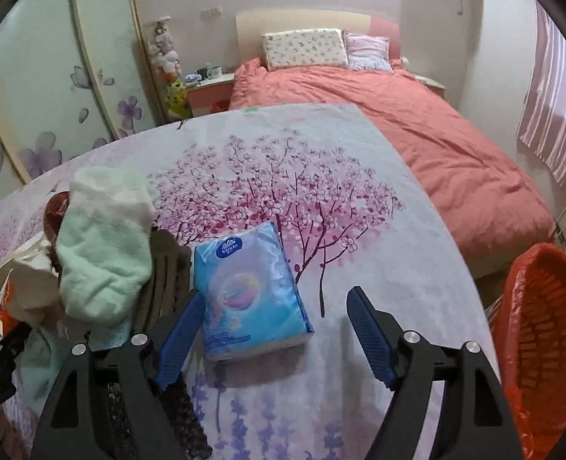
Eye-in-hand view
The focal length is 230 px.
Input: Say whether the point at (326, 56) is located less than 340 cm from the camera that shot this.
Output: Yep
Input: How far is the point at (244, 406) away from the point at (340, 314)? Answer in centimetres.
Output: About 7.6 cm
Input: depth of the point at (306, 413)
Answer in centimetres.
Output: About 9.2 cm
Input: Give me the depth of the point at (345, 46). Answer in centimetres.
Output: About 148.0 cm
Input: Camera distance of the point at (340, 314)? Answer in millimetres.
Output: About 127 mm
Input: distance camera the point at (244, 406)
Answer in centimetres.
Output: About 9.5 cm
